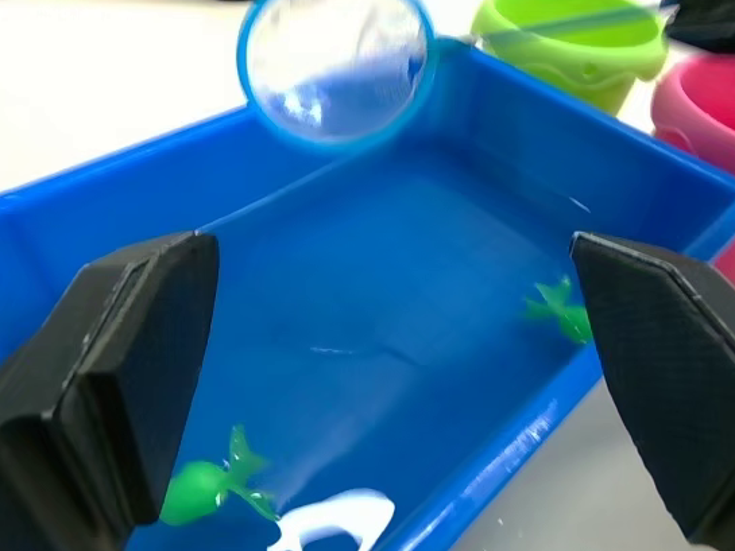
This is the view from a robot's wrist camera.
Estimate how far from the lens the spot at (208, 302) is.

Its depth is about 3.6 inches.

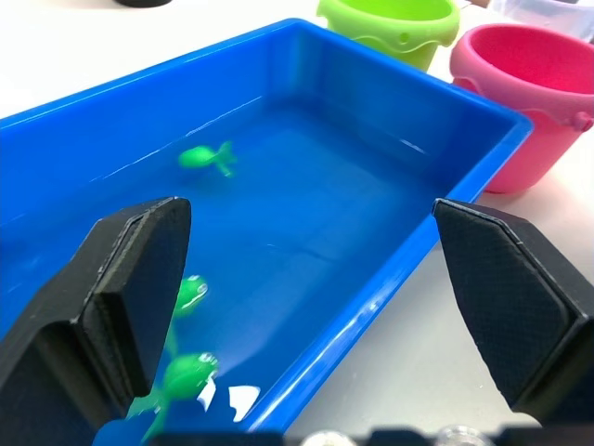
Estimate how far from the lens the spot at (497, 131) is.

Its depth is about 8.6 inches.

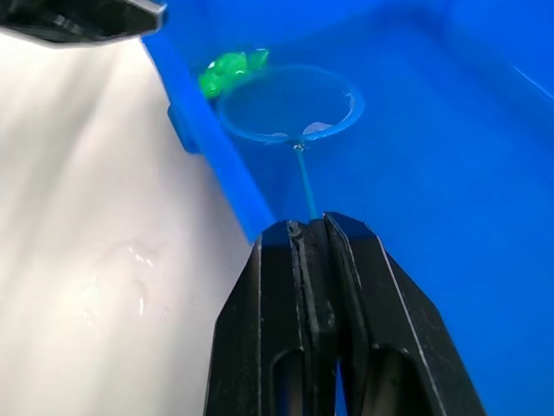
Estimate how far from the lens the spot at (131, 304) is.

Its depth is about 7.6 inches.

